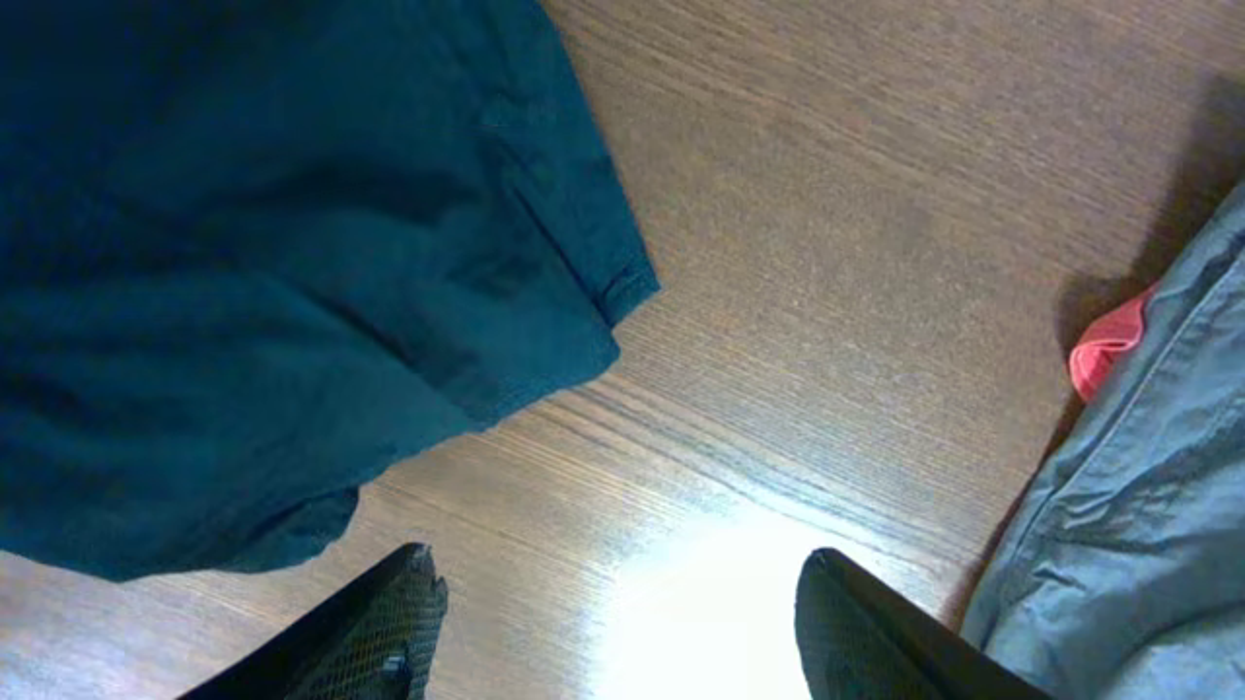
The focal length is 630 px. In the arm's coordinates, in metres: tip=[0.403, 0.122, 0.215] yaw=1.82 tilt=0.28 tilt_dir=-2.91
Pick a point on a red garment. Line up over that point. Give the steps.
Red garment: at (1113, 333)
Where the gripper would land: (616, 351)
Offset right in the picture ~ 0.233 m
Offset up in the picture ~ 0.013 m
Picture right, in the arm's axes = (cos(yaw), sin(yaw)) = (cos(1.82), sin(1.82)) = (-0.247, 0.969)
Picture up, in the arm's axes = (-sin(yaw), cos(yaw)) = (-0.969, -0.247)
Move = offset right * picture right + offset up * picture up = 0.233 * (-0.247, 0.969) + 0.013 * (-0.969, -0.247) = (-0.070, 0.223) m
Goal = tip + move = (0.403, 0.122) + (-0.070, 0.223) = (0.333, 0.345) m
Distance to move = sqrt((-0.070)**2 + 0.223**2) = 0.234 m
Lined up already (within 0.02 m)? 0.234 >= 0.02, so no
